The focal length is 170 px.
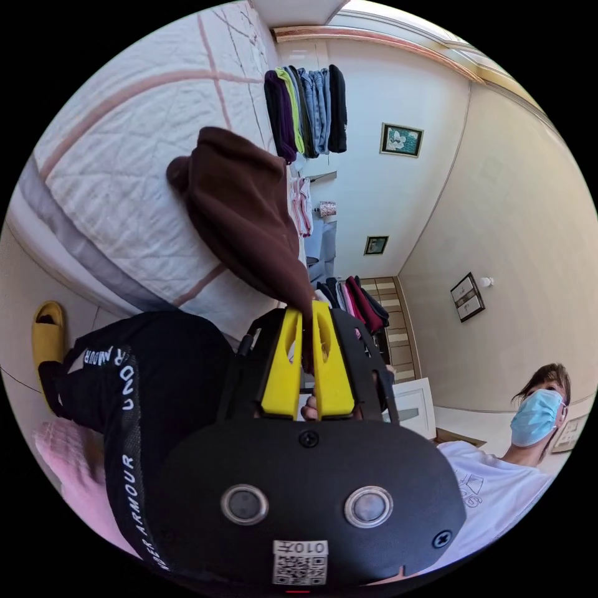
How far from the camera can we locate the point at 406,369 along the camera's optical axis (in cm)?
404.2

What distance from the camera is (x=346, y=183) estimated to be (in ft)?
8.066

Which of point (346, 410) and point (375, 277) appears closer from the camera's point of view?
point (346, 410)

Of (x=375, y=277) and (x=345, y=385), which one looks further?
(x=375, y=277)

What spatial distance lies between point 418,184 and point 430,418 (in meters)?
3.972

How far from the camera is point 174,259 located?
14.8 cm

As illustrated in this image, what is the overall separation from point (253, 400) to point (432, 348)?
4.608m

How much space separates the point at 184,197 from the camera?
119 millimetres

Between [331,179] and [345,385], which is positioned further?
[331,179]

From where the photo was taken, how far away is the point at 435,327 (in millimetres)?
3239

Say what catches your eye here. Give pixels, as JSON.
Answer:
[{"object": "white T-shirt", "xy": [492, 486]}, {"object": "brown short-sleeve shirt", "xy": [240, 205]}, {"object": "yellow slipper", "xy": [47, 333]}, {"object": "white quilted bed", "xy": [124, 187]}]

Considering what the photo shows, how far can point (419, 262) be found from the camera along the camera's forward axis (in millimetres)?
3616

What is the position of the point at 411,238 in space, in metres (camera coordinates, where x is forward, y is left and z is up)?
(3.495, -2.631, 1.579)

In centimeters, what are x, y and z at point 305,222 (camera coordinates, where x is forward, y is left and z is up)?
(102.0, -2.9, 51.5)

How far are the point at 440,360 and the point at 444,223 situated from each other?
112.26 inches

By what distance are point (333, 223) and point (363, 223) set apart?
70.8cm

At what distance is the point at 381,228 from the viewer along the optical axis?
3.332 meters

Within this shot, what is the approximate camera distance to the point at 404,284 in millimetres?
4520
